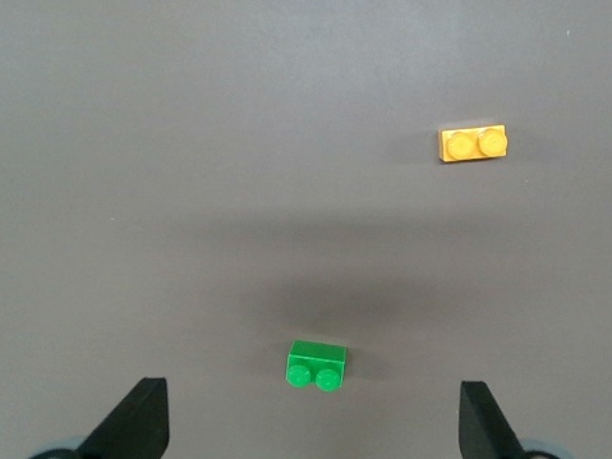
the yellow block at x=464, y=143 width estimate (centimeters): 3
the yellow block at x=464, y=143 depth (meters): 0.49
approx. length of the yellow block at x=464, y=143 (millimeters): 63
